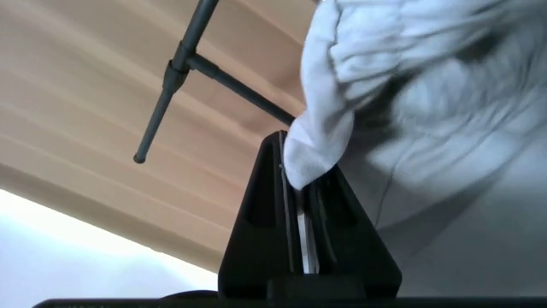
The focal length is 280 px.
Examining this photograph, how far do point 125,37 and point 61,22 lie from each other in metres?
0.140

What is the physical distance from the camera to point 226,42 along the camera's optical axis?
652 millimetres

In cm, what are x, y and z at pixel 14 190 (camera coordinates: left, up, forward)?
(90.7, -12.8, 100.8)

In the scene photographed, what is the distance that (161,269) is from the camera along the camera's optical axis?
1211 millimetres

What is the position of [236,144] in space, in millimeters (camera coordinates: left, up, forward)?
(104, 34, 925)

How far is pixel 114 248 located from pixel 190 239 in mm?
298

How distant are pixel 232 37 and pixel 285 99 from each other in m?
0.196

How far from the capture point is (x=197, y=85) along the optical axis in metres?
0.738

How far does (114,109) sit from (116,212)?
1.572 ft

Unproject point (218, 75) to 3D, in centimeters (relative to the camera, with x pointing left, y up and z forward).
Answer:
(7.4, 11.9, 42.3)

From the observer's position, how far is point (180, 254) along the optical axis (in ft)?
4.241

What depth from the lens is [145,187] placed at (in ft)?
3.382

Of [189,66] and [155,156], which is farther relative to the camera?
[155,156]

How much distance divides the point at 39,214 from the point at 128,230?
308 mm

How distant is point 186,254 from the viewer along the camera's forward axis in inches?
51.03

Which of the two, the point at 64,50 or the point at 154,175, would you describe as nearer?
the point at 64,50

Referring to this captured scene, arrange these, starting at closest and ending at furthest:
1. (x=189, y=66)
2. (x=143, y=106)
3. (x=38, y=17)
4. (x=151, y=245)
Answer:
(x=189, y=66) → (x=38, y=17) → (x=143, y=106) → (x=151, y=245)

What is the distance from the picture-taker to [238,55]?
2.179ft

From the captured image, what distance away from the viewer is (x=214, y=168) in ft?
3.209

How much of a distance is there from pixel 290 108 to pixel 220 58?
216 millimetres

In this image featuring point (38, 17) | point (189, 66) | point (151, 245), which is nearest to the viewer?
point (189, 66)

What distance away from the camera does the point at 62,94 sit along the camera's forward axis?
0.784 meters

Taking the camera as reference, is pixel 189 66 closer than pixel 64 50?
Yes
